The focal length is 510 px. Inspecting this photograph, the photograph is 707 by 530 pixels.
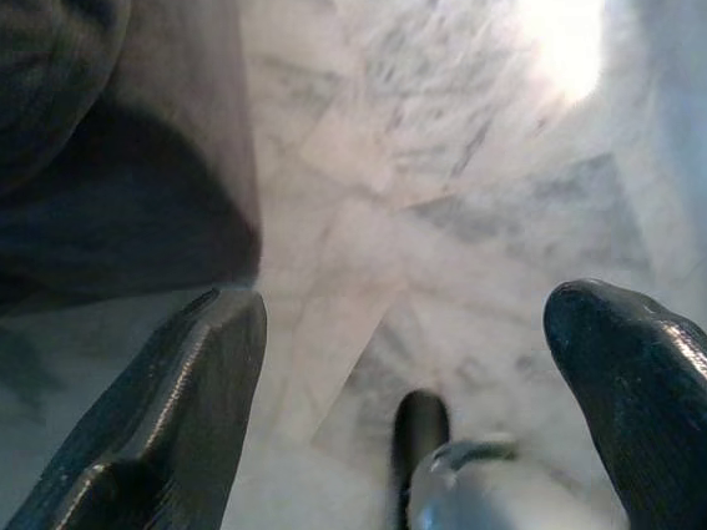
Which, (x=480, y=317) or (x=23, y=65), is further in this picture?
(x=480, y=317)

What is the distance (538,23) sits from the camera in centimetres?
72.7

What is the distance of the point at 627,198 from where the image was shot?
66.5cm

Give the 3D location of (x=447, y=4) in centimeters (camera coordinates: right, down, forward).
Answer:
(13.9, -38.6, 74.6)

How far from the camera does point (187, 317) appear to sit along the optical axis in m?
0.080

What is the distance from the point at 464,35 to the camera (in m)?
0.732

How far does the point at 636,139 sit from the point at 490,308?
31.3 centimetres

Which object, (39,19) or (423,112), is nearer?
(39,19)

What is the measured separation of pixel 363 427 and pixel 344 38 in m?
0.552

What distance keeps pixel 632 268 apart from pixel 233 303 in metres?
0.680

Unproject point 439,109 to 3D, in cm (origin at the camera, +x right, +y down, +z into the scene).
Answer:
(12.2, -22.0, 71.2)

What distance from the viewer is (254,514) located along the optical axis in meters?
0.638

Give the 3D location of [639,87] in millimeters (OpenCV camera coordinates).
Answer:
(403, -250, 697)

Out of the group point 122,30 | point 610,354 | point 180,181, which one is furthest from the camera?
point 180,181

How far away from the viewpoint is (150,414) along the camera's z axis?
0.202ft

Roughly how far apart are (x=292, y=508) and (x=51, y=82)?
587mm

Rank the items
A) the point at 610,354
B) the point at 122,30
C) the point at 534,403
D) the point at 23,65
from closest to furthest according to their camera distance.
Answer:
the point at 610,354 → the point at 23,65 → the point at 122,30 → the point at 534,403

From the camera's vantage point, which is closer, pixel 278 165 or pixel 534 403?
pixel 534 403

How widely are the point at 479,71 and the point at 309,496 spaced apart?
619 millimetres

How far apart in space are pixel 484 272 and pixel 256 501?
1.357 feet

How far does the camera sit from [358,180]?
70.3 cm

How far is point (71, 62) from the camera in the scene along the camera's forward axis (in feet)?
0.598

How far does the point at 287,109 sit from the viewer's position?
736 millimetres
